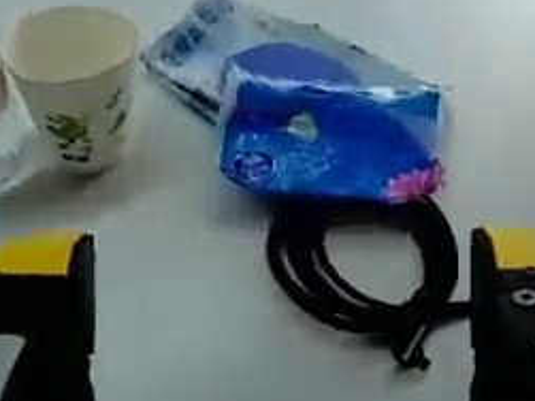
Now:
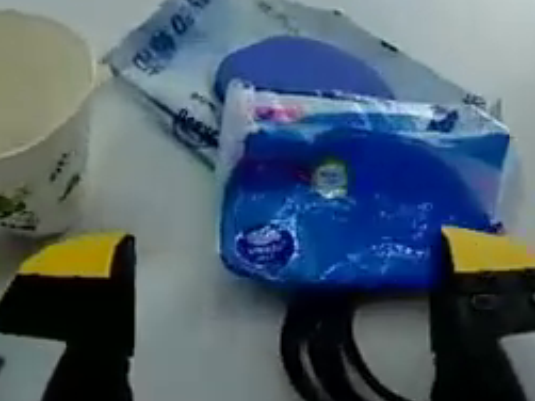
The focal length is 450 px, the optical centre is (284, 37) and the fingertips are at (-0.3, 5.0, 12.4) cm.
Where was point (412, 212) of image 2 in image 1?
[367, 150]
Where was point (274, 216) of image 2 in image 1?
[261, 148]
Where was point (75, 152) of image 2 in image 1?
[126, 92]
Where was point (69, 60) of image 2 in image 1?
[120, 32]
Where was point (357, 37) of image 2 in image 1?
[331, 43]
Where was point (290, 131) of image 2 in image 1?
[272, 87]
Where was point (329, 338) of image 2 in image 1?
[304, 245]
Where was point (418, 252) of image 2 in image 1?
[372, 176]
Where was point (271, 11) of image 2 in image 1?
[266, 28]
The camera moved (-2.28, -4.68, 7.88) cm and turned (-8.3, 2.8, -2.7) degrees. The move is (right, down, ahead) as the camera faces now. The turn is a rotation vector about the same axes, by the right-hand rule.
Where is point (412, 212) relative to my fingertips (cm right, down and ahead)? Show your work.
In image 1: (367, 150)
Lens distortion: too large to triangulate
Depth ≈ 18.1 cm
Right of the camera ≈ 5.6 cm
Down from the camera ≈ 7.6 cm
From the fingertips = (right, down, depth) - fingertips = (5.6, 7.6, 18.1) - (-0.3, 5.0, 12.4) = (5.9, 2.6, 5.7) cm
Would closing now pinch that exact spot? no
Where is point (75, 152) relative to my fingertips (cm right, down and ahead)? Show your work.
In image 1: (126, 92)
Lens distortion: large, but it mostly cancels out here
Corrected for the turn = (126, 92) rotated by (8.3, -2.8, 2.7) degrees = (101, 19)
Disparity in y = 19 - 152 = -133 px
Pixels from centre = 19 - 37 = -18 px
Depth = (focal length × move down - pixels from centre × move ahead) / disparity = (450 × (-4.68) - (-18) × 7.88) / (-133) = (-2106 - (-141.84)) / (-133) = -1964.16 / (-133) = 14.8 cm
Right of the camera ≈ -7.6 cm
Down from the camera ≈ 4.2 cm
From the fingertips = (right, down, depth) - fingertips = (-7.6, 4.2, 14.8) - (-0.3, 5.0, 12.4) = (-7.3, -0.8, 2.4) cm
Would closing now pinch that exact spot? no
